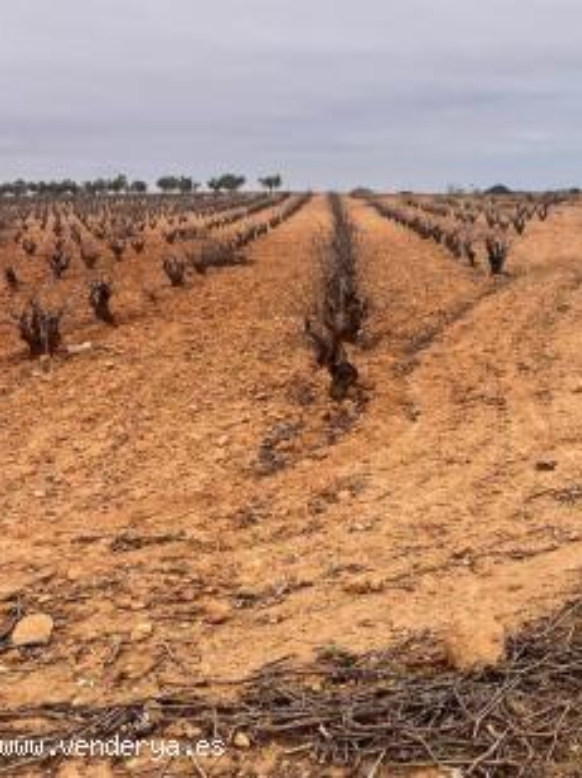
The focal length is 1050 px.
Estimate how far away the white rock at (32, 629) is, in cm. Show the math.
Edges: (11, 630), (53, 630)
Actual size ≈ 18.5 cm
Size in pixels = 53 - 11 = 42 px
Depth = focal length · actual size / size in pixels = 1050 · 18.5 / 42 = 462.5 cm
